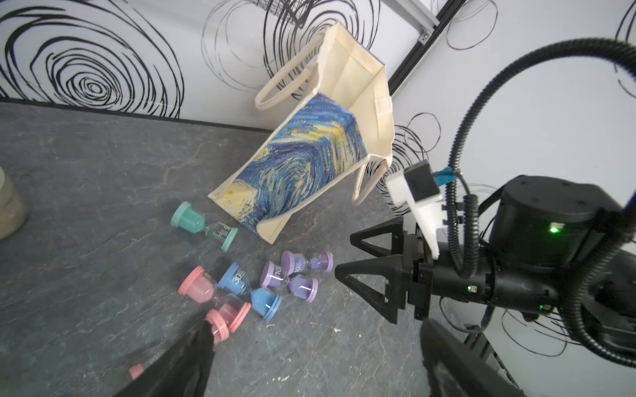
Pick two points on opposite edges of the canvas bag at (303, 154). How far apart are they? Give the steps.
Actual size ~ 43.9 cm
Endpoints: (246, 226), (379, 61)
Size in the image = sqrt((379 - 246)**2 + (226 - 61)**2) = 212 px
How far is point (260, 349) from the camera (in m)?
0.348
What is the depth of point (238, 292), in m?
0.363
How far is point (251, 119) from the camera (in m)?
0.649
